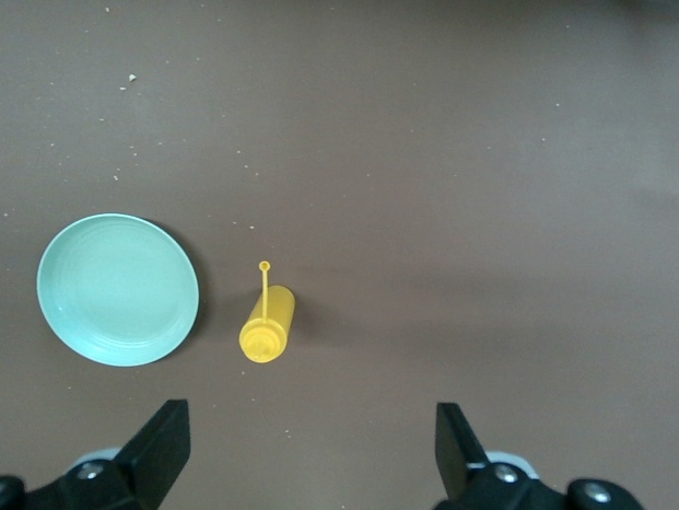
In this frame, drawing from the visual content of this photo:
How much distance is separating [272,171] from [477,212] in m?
0.27

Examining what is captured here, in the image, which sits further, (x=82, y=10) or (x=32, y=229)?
(x=32, y=229)

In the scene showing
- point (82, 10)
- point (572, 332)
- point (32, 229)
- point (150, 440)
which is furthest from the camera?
point (572, 332)

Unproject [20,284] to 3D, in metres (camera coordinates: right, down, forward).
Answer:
(-0.415, 0.038, 0.550)

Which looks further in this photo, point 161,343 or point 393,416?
point 393,416

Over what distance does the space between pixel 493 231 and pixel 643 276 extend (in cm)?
23.2

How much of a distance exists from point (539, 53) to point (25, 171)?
661 mm

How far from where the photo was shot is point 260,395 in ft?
1.94

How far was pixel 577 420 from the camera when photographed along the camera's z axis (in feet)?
2.04

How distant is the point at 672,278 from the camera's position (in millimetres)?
589

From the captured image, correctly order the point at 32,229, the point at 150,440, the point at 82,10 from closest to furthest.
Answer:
the point at 150,440 < the point at 82,10 < the point at 32,229

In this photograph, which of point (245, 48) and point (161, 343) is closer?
point (245, 48)

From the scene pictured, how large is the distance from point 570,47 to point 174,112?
1.652ft

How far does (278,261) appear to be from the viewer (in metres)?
0.56

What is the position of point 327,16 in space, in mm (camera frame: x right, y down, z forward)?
(-15, -288, 511)

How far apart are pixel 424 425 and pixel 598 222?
374 millimetres

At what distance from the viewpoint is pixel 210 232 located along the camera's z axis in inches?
21.62

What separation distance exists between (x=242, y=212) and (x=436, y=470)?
469 millimetres

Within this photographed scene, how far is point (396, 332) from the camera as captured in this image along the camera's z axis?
0.58 meters

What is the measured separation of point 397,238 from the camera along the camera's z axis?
1.838ft

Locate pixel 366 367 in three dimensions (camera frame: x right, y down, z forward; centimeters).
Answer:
(3.8, 15.7, 59.0)

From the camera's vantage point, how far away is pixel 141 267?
548 millimetres

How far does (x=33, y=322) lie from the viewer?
56.0cm
